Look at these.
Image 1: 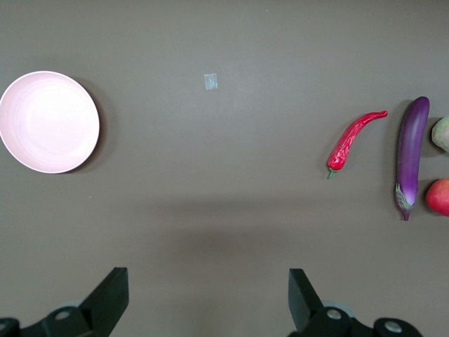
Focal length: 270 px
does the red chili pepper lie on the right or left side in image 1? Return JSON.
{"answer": "right"}
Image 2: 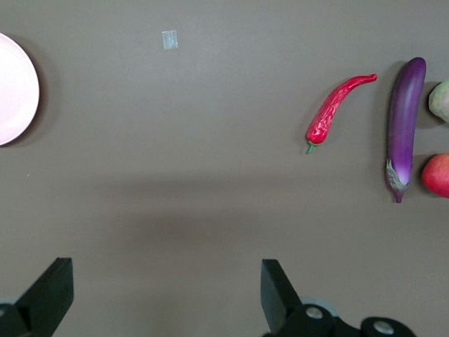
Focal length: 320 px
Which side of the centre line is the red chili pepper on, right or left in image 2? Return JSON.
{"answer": "right"}
